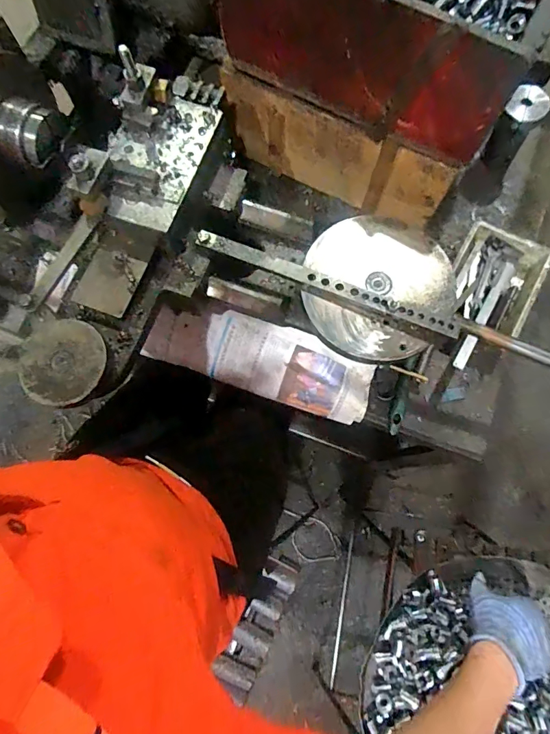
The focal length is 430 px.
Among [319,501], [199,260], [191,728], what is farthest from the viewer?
[319,501]

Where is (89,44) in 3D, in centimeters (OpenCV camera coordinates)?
(-27.6, -48.0, 64.2)

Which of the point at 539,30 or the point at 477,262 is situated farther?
the point at 477,262

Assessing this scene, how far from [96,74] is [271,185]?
1.064 feet

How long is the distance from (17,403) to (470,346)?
1.387 m

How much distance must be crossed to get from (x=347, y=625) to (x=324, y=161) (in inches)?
46.74

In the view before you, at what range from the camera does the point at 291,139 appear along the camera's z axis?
65.4cm

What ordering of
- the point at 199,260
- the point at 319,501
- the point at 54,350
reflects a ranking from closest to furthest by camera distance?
the point at 54,350, the point at 199,260, the point at 319,501

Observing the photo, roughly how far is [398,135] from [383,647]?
0.692 metres

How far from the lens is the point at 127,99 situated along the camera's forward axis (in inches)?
19.68

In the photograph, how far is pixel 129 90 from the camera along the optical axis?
49.7cm

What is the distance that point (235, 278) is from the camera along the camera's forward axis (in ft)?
1.860

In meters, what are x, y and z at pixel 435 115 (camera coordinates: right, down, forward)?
(0.187, -0.293, 0.503)

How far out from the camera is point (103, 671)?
20.2 centimetres

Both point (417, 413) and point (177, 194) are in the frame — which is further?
point (417, 413)

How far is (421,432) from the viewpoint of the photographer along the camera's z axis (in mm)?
615

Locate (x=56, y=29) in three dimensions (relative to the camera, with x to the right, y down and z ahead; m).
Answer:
(-0.323, -0.499, 0.638)

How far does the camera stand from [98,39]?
633 millimetres

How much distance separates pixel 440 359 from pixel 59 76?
0.753 meters

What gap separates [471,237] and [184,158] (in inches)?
17.14

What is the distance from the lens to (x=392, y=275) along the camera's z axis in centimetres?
54.5

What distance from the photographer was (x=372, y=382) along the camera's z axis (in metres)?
0.642
